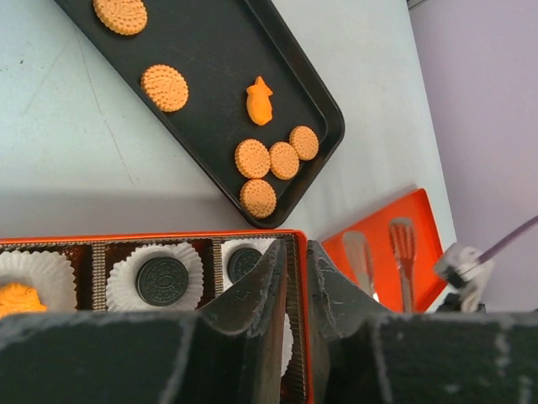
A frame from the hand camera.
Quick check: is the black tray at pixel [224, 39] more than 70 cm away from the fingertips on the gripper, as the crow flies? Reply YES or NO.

NO

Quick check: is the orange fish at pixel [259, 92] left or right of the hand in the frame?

left

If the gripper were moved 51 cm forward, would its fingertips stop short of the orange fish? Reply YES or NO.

NO

